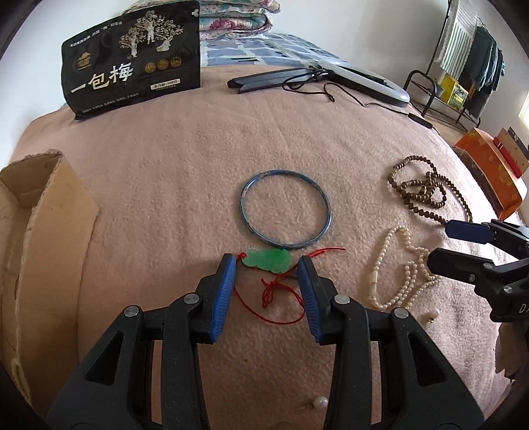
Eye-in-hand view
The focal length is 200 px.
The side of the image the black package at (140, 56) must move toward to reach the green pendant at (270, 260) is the right.
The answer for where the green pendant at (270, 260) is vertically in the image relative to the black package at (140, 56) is down.
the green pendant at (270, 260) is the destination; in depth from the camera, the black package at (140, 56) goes closer
